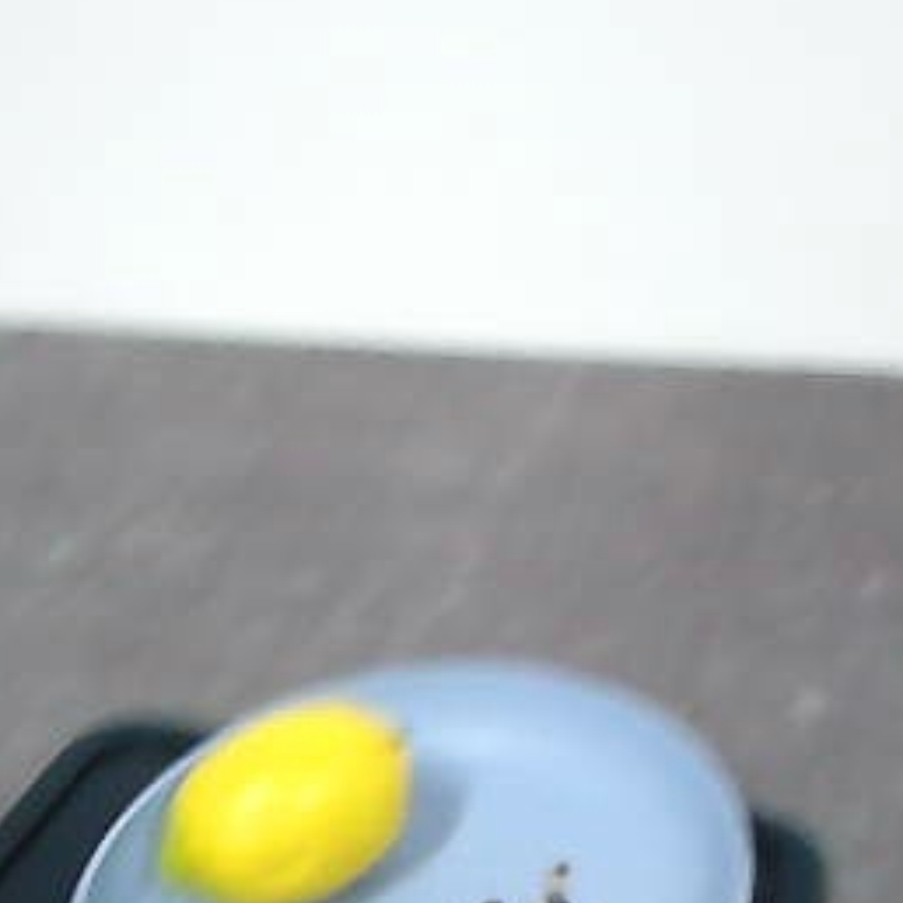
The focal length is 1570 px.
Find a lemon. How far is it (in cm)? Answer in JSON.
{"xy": [292, 810], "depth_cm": 45.6}
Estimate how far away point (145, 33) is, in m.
0.783
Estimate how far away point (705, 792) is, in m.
0.482
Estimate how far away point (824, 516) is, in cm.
67.2
